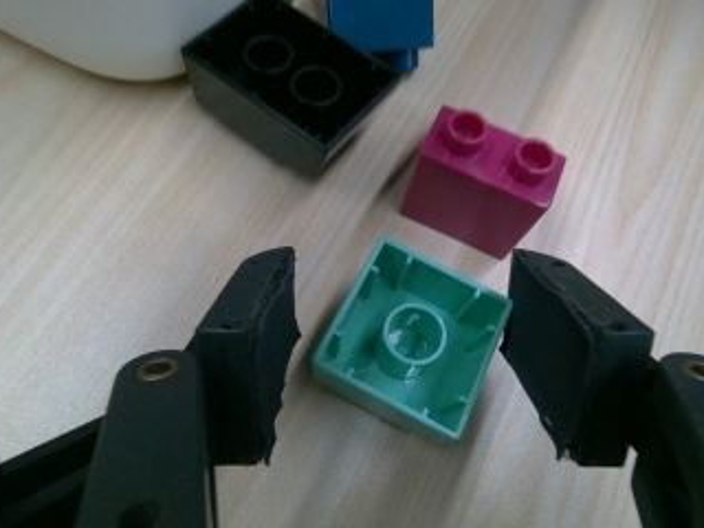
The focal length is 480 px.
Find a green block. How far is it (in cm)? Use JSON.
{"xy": [368, 361], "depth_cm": 10.5}
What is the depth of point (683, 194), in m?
0.145
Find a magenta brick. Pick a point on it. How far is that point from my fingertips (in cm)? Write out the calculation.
Where the fingertips would meet: pixel (403, 295), depth ≈ 11.4 cm
Magenta brick: pixel (485, 181), depth ≈ 10.6 cm
Forward = object depth - fingertip depth = 10.6 - 11.4 = -0.8 cm
Right of the fingertips ≈ 1.7 cm
Down from the fingertips ≈ -2.6 cm
Straight-line distance = √(forward² + right² + down²) = √((-0.8)² + 1.7² + (-2.6)²) = 3.2 cm
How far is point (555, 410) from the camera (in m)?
0.075
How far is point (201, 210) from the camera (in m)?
0.129
